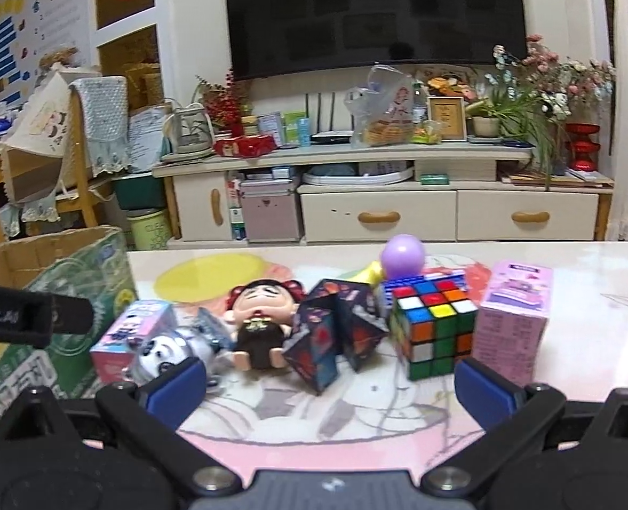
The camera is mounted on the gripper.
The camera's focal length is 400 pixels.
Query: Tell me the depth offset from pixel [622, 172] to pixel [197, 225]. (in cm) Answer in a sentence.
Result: Pixel [197, 225] is 42.4 cm farther back.
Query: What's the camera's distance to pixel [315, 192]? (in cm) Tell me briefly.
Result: Roughly 122.6 cm from the viewpoint.
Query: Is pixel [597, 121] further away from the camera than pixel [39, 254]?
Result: yep
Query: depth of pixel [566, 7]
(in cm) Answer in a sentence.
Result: That's 101.4 cm.
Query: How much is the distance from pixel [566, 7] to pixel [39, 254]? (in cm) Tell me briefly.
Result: 163.7 cm or so.
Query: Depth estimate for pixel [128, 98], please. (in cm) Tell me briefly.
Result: Depth: 155.7 cm.
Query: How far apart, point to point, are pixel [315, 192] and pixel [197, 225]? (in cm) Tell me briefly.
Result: Looks like 45.9 cm.
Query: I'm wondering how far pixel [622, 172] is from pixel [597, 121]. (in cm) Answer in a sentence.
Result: The distance is about 25.4 cm.
